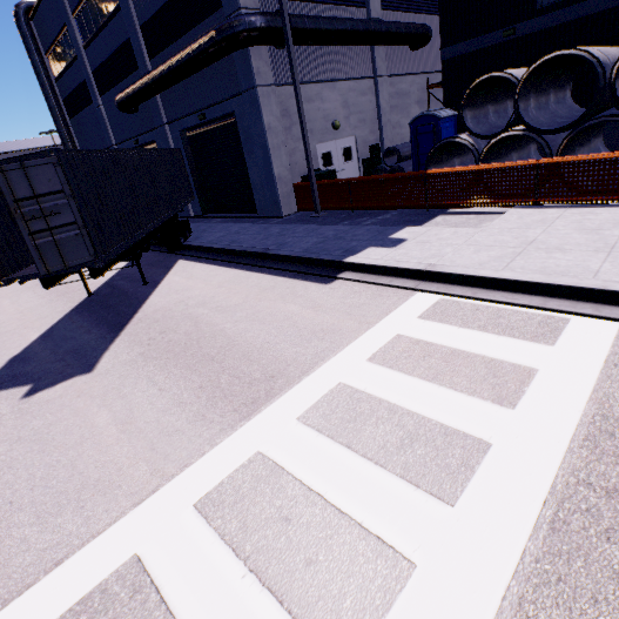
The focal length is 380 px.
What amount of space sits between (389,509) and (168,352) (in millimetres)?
4668

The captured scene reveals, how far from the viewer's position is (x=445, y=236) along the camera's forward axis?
895 cm

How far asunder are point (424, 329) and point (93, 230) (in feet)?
22.9

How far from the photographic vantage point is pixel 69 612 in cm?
296

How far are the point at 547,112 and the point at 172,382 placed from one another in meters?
13.8

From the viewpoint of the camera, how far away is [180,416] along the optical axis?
4.93 meters

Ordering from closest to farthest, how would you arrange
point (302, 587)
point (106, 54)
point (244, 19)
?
point (302, 587), point (244, 19), point (106, 54)

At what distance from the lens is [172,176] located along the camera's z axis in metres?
14.5

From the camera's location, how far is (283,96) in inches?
588

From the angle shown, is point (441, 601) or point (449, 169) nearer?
point (441, 601)

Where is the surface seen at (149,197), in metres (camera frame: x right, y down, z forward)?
(-5.12, -3.58, 11.55)

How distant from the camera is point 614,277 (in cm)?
575

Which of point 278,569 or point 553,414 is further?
point 553,414

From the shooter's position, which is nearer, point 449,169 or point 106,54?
point 449,169

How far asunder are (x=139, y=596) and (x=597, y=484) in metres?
3.74

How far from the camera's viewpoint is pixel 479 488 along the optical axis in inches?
133

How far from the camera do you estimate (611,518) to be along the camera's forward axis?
9.86ft

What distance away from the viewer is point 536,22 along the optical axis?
1505 cm

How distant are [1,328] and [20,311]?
1204 millimetres

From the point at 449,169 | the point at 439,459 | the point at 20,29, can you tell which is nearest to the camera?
the point at 439,459

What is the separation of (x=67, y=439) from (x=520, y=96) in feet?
43.9

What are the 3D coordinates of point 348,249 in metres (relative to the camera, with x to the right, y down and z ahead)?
(0.95, -1.53, 9.42)

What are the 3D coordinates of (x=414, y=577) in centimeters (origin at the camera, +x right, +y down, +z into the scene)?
(73, 189, 284)
